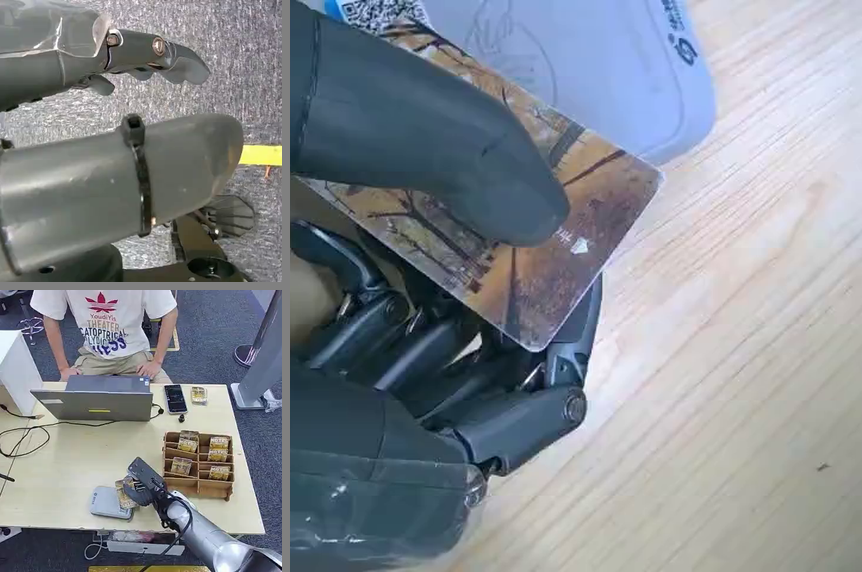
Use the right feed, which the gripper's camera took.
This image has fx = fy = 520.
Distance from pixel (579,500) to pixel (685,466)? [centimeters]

Somewhere around 4.7 cm.

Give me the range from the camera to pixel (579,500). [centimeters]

It's about 18.7 cm away.

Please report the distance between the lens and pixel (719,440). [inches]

I'd say 8.4 in.

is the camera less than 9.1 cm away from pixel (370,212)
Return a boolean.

False

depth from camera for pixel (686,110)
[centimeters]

19.1 cm from the camera.

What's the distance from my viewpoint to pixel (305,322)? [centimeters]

The depth is 15.6 cm.

